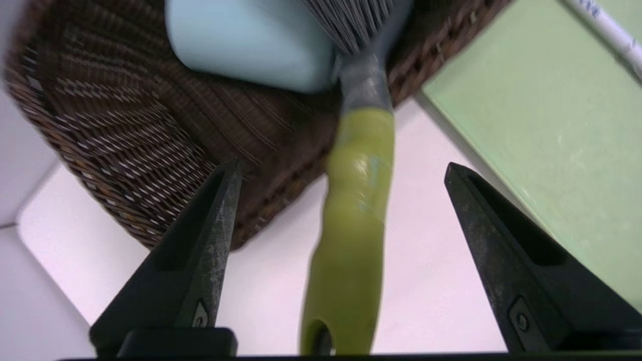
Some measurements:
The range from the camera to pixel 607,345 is 60 millimetres.
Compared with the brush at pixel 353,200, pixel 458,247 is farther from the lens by 147 millimetres.
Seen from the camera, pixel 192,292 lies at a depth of 72 millimetres.
